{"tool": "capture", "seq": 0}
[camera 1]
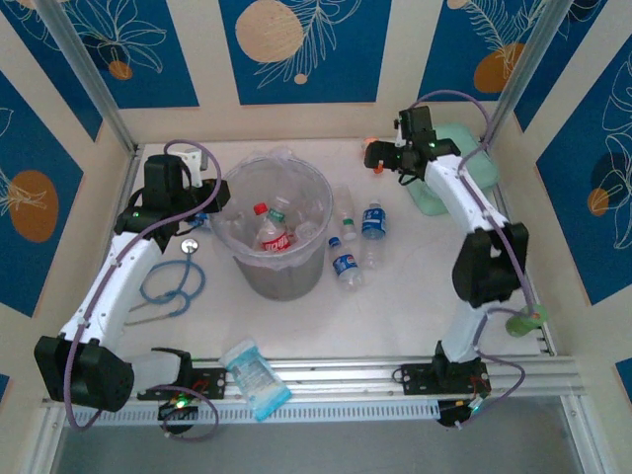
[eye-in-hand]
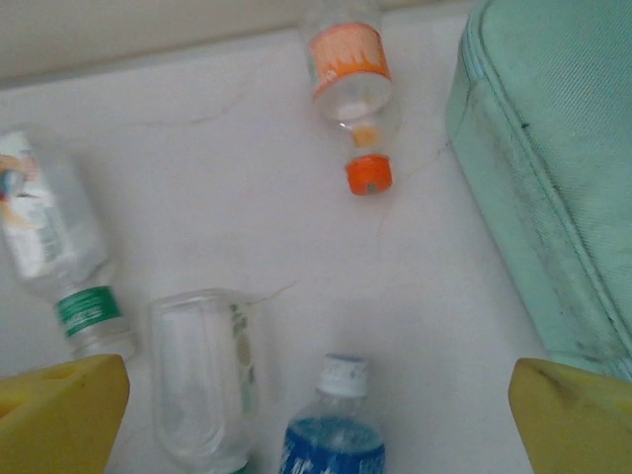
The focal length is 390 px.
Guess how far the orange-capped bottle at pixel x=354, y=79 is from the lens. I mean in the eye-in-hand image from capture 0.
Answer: Approximately 26.6 centimeters.
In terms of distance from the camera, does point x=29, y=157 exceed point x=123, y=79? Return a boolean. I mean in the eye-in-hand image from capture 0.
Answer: False
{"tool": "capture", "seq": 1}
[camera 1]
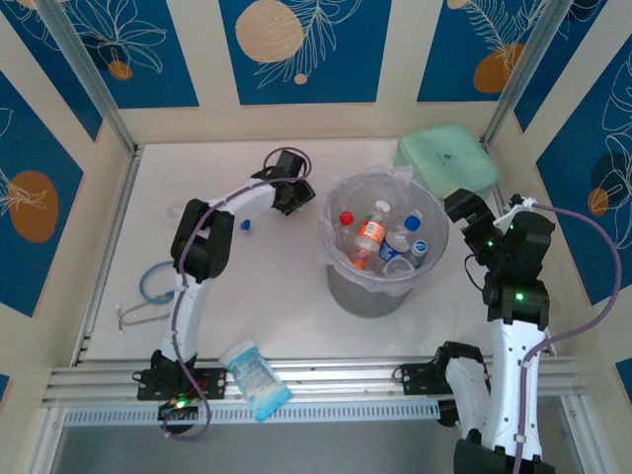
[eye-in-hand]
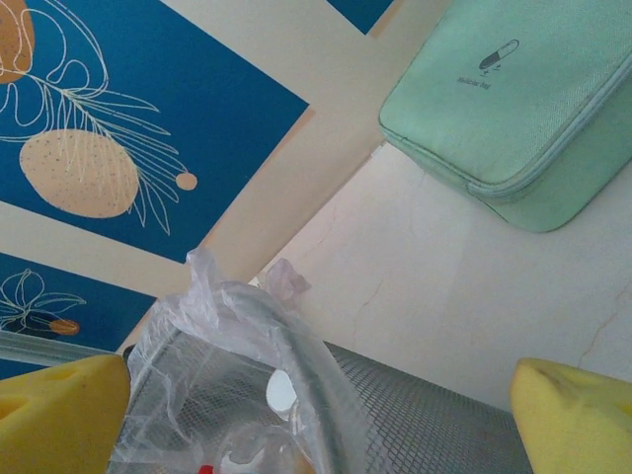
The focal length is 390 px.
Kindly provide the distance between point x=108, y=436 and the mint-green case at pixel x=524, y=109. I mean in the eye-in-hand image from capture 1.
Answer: Approximately 36.7 centimeters.
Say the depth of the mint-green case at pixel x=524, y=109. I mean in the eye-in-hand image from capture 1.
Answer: Approximately 33.1 centimeters.
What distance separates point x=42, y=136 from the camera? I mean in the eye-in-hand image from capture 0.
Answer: Approximately 31.8 centimeters.
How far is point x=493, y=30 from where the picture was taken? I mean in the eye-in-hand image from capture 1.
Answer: Approximately 39.9 centimeters.
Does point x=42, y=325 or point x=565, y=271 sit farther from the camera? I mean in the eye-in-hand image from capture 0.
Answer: Point x=42, y=325.
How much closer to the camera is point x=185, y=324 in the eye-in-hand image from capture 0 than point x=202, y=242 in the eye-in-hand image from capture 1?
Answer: 50.3 centimeters.
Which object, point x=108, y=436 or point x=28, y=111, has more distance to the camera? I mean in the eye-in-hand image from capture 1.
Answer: Point x=28, y=111.
